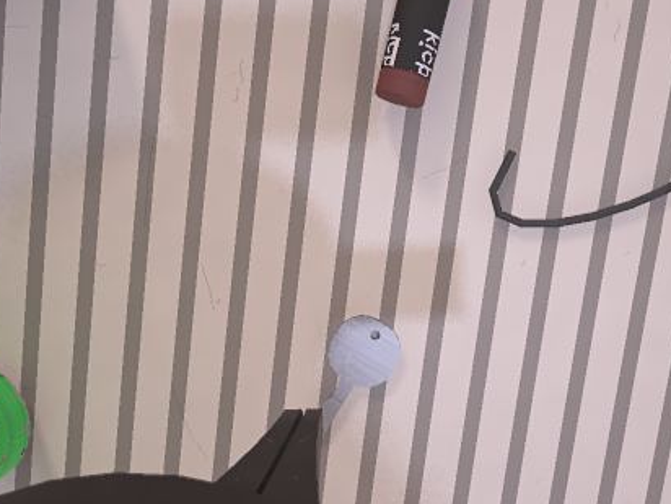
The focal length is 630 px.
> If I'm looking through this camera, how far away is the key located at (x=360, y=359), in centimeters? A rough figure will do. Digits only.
25
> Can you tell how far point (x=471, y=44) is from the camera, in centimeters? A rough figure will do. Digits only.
25
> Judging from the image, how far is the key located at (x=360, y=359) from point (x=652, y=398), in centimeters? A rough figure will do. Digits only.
12
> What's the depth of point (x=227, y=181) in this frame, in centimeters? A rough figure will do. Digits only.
26
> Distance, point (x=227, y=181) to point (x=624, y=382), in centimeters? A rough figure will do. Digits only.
18
